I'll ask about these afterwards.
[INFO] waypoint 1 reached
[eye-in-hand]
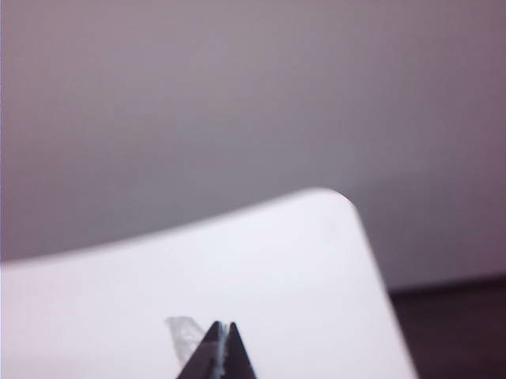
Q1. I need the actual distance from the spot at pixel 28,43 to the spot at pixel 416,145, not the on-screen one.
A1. about 785 millimeters

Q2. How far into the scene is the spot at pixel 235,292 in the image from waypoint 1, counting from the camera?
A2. about 398 millimeters

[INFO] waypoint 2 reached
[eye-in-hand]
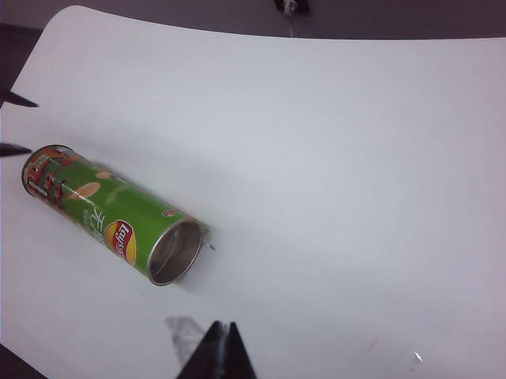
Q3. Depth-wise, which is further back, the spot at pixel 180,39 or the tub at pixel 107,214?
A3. the spot at pixel 180,39

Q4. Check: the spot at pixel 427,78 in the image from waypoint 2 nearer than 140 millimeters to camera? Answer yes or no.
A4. no

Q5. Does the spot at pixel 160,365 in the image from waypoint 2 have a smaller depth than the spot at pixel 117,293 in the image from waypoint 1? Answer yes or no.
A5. yes

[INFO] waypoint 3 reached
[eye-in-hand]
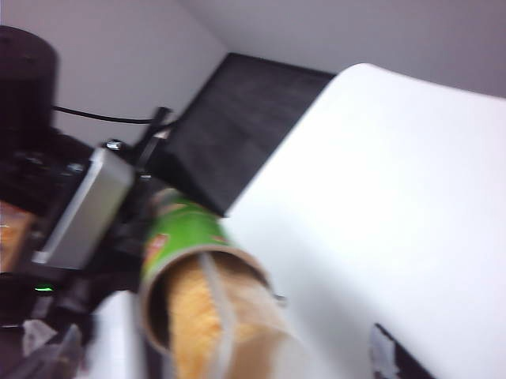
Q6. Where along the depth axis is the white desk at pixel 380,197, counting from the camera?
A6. about 418 millimeters

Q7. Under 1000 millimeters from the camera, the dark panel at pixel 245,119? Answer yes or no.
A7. no

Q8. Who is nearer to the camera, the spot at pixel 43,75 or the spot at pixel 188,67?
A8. the spot at pixel 43,75

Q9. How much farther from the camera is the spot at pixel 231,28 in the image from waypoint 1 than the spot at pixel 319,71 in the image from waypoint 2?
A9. 234 millimeters

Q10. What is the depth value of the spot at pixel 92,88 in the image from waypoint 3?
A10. about 2606 millimeters

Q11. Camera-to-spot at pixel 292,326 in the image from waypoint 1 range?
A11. about 345 millimeters

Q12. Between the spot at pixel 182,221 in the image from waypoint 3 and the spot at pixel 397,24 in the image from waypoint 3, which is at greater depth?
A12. the spot at pixel 397,24 in the image from waypoint 3

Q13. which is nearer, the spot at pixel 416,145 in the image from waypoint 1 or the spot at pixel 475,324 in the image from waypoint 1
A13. the spot at pixel 416,145 in the image from waypoint 1

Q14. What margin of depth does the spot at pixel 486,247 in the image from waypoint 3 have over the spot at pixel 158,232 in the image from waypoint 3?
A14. about 61 millimeters

